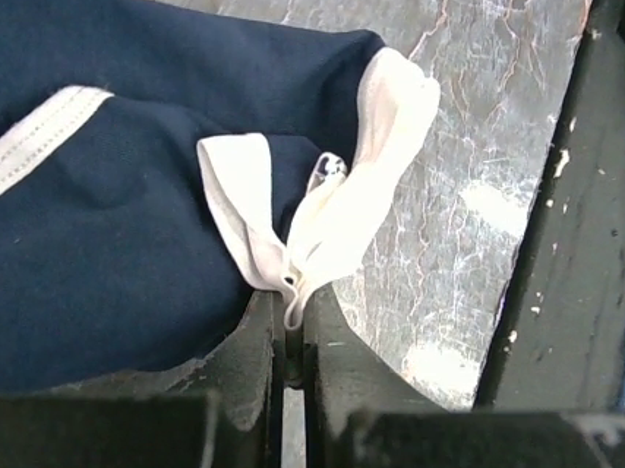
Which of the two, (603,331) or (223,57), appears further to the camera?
(603,331)

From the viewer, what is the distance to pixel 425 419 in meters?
0.034

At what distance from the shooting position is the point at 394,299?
7.06 inches

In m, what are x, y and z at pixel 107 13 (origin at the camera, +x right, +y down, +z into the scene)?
(-0.049, -0.052, 0.134)

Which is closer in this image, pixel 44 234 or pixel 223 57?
pixel 44 234

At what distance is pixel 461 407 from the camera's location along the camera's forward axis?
187 millimetres

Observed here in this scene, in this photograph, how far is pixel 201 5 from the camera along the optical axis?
0.522 ft

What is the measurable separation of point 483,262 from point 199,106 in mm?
111

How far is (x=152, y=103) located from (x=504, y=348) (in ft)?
0.461

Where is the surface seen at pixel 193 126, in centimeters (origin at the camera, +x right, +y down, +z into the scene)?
(-2.9, -2.6, 13.9)

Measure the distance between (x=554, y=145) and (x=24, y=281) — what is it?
190 mm

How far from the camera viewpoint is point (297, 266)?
13.4 cm

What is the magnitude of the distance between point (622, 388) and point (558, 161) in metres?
0.091

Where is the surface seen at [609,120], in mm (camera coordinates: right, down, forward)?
(123, -47, 237)

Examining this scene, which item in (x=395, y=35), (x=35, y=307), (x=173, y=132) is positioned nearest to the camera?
(x=35, y=307)

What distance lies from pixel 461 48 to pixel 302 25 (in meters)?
0.064

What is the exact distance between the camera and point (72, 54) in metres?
0.130

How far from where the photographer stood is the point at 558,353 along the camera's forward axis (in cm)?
20.9

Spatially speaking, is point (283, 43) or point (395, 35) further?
point (395, 35)

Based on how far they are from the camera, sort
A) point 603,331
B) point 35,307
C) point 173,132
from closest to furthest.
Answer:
point 35,307 < point 173,132 < point 603,331

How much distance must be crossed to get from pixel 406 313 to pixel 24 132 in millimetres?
119

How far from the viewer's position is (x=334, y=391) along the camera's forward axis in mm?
80

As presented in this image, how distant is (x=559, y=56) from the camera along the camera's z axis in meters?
0.229
